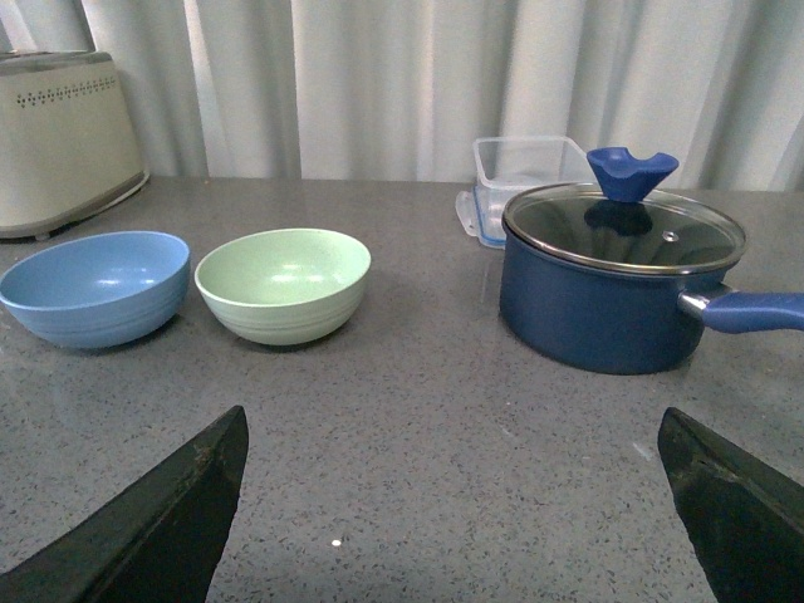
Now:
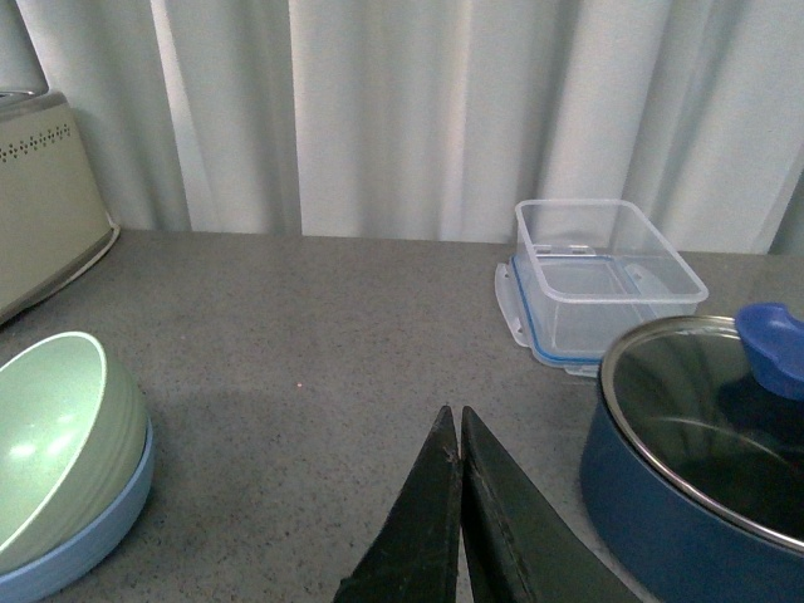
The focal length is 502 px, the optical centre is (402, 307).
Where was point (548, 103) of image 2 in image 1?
[502, 61]
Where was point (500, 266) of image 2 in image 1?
[461, 193]
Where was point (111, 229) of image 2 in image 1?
[143, 171]
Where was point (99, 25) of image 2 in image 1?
[139, 0]
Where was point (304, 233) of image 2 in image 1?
[303, 176]
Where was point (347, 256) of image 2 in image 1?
[338, 191]
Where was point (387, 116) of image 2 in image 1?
[371, 74]
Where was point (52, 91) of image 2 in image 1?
[99, 51]
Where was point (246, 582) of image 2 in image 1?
[253, 348]
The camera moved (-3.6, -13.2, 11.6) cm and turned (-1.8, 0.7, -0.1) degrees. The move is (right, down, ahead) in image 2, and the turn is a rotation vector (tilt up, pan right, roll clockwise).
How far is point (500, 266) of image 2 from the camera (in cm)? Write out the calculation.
Same point in image 1: (461, 193)
Lens distortion: small
With the camera's turn undone = (461, 193) rotated by (1.8, -0.7, 0.1) degrees = (455, 177)
Disparity in y = 177 - 266 = -89 px
Pixels from centre = 177 - 307 = -130 px
Depth = (focal length · move down - pixels from centre · move ahead) / disparity = (502 · (-13.2) - (-130) · 11.6) / (-89) = (-6626.4 - (-1508)) / (-89) = -5118.4 / (-89) = 57.5 cm
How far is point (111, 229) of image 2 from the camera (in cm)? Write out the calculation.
Same point in image 1: (143, 171)
Lens distortion: small
With the camera's turn undone = (143, 171) rotated by (1.8, -0.7, 0.1) degrees = (133, 153)
Disparity in y = 153 - 229 = -76 px
Pixels from centre = 153 - 307 = -154 px
Depth = (focal length · move down - pixels from centre · move ahead) / disparity = (502 · (-13.2) - (-154) · 11.6) / (-76) = (-6626.4 - (-1786.4)) / (-76) = -4840 / (-76) = 63.7 cm
